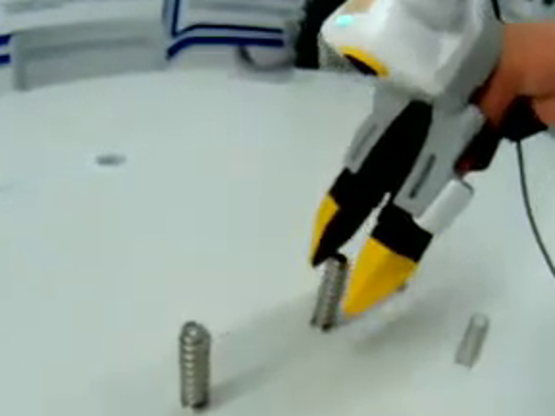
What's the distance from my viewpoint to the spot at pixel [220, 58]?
It's roughly 242.5cm from the lens.
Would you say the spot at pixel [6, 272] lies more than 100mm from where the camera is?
yes
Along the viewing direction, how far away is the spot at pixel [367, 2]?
The depth is 17.7cm.
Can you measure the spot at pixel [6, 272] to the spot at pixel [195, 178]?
Close to 23.6cm.
